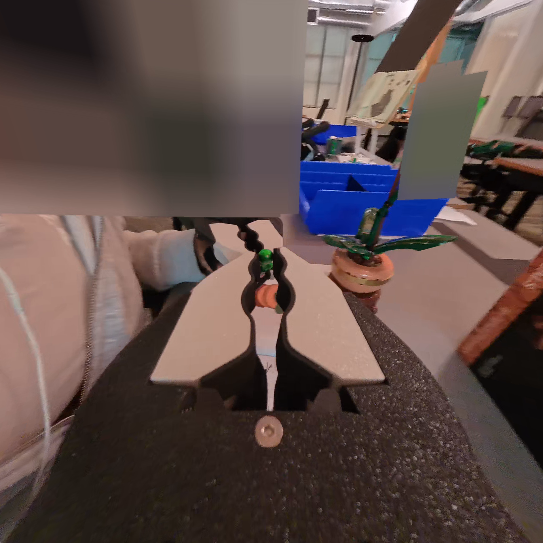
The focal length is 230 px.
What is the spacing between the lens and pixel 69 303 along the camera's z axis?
0.185 m

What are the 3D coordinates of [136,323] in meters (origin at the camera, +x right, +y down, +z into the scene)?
(-0.145, 0.055, 0.249)

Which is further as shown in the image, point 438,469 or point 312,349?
point 312,349

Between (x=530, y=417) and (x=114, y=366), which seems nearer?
(x=114, y=366)

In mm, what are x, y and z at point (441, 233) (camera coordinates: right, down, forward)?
(406, -93, 556)

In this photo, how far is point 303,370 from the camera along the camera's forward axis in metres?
0.068

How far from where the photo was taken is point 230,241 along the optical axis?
0.203 m

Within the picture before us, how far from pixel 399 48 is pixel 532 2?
5.498 m

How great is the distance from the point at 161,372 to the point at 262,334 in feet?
0.764

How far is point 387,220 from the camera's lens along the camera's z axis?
49.6 centimetres

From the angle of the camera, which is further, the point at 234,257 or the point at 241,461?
the point at 234,257

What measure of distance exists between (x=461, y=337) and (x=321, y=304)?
329 millimetres

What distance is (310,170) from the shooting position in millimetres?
608

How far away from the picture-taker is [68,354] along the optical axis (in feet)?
0.585

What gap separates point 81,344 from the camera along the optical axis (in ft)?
0.620

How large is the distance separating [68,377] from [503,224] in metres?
2.804

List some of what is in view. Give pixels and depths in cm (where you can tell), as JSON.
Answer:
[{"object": "orchid pot model", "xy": [363, 270], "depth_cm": 29.3}, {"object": "green cap", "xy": [265, 258]}, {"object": "blue bin", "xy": [353, 210], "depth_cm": 47.2}]

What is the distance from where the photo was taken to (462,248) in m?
0.504
